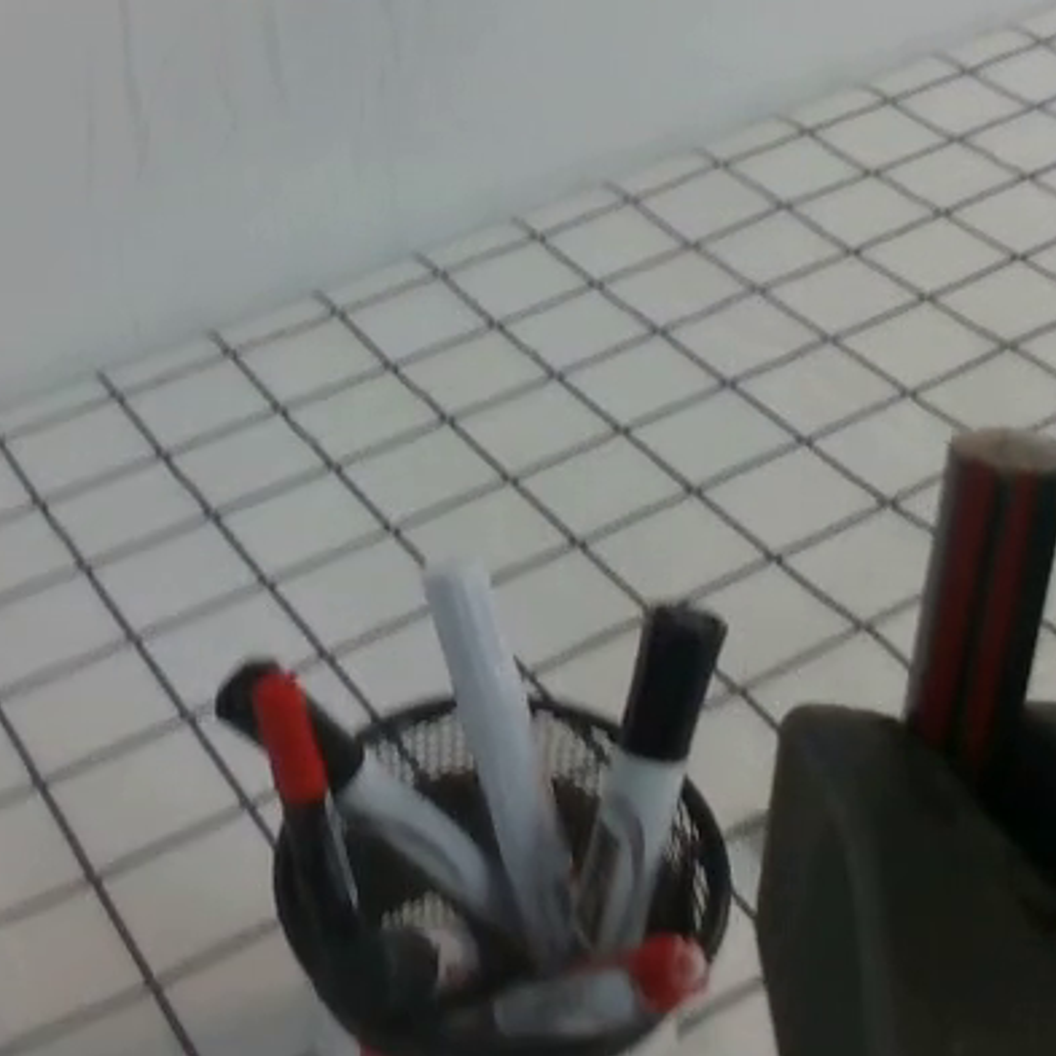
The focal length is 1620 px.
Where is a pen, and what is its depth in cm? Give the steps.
Position in the image: (455, 587)
Endpoints: (451, 562), (565, 960)
Apparent size = sqrt((565 - 451)^2 + (960 - 562)^2) = 414 px
Real size ≈ 8.1 cm
Depth = focal length * real size / apparent size = 1620 * 8.1 / 414 = 31.7 cm
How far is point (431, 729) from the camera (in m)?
0.34
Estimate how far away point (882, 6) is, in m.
0.73
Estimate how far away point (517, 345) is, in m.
0.62
